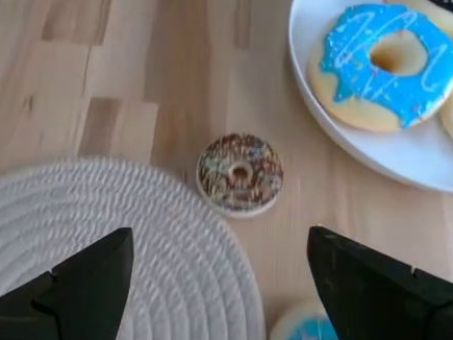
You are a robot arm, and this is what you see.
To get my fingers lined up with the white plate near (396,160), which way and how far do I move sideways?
Roughly 0.113 m right for the white plate near (396,160).

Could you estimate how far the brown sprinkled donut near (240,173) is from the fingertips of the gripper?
I estimate 0.087 m.

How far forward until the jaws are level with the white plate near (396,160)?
That'd be 0.101 m.

